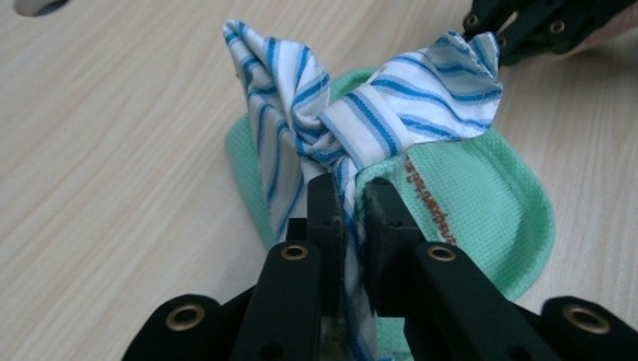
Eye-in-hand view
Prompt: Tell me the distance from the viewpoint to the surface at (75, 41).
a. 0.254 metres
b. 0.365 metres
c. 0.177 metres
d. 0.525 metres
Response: a. 0.254 metres

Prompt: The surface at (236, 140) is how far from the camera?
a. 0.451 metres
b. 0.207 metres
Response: b. 0.207 metres

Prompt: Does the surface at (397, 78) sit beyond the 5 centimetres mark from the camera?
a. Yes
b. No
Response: a. Yes

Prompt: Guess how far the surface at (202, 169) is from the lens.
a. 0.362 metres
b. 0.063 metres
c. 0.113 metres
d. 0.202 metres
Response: d. 0.202 metres

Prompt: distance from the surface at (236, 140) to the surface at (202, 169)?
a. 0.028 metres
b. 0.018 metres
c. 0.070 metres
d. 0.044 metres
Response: a. 0.028 metres

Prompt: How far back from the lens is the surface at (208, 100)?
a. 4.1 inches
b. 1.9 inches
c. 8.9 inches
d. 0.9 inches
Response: c. 8.9 inches

